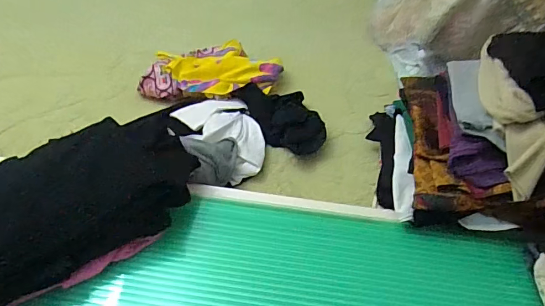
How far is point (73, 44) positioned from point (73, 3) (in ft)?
0.741

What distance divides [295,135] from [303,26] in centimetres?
55.1

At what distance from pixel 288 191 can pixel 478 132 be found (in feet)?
1.158

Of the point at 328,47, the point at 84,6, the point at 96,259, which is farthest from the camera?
the point at 84,6

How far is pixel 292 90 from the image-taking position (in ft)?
3.240

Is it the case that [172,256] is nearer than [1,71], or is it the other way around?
[172,256]

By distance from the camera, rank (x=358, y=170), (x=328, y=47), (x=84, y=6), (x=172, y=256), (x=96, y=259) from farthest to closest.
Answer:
(x=84, y=6) > (x=328, y=47) > (x=358, y=170) > (x=172, y=256) > (x=96, y=259)

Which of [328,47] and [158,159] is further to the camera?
[328,47]

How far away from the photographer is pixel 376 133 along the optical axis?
849 mm

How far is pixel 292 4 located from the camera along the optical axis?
1.329m

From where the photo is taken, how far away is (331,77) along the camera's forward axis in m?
1.035

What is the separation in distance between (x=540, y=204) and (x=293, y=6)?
96.9 cm

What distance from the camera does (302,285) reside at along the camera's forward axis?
672 mm

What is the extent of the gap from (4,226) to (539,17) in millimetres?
1013

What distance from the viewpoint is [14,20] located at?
3.836 ft

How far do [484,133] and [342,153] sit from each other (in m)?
0.299

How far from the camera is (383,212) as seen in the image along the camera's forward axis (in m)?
0.668

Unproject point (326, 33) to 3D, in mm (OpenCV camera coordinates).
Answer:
(164, -361, 1207)

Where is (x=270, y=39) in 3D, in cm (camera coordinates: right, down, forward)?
(-0.7, -32.1, 113.1)

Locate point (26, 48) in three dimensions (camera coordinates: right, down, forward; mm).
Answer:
(-673, -287, 1097)

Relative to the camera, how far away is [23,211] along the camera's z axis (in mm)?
567

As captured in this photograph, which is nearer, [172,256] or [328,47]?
[172,256]

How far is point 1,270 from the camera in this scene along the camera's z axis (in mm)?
517
